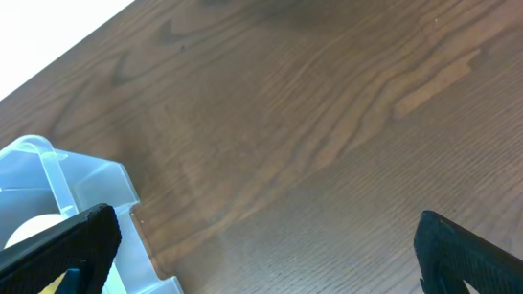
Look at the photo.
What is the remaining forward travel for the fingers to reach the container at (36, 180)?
23.0 centimetres.
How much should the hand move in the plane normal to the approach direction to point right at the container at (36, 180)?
Left 27.0 centimetres / down 14.6 centimetres.
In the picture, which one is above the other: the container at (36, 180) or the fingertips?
The container at (36, 180).
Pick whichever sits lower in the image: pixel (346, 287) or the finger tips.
Pixel (346, 287).
